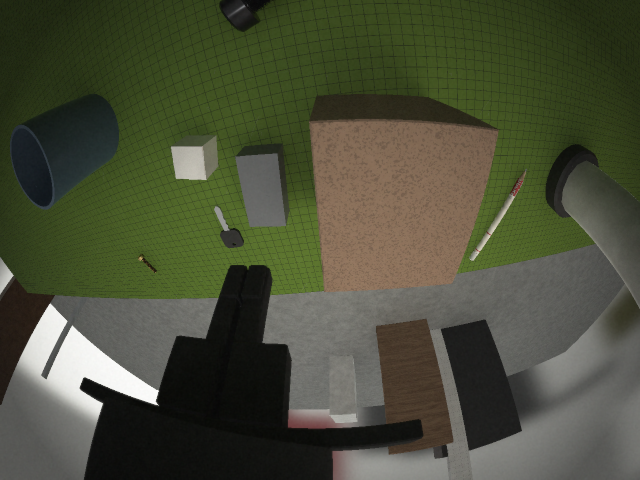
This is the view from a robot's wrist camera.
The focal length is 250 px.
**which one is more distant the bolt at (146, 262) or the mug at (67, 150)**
The bolt is deeper.

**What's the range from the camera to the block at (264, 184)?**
Roughly 18.8 cm from the viewpoint.

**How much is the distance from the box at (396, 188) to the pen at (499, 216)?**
Around 19.3 cm, point to point.

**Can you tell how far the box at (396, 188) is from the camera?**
The box at (396, 188) sits about 11.0 cm away.

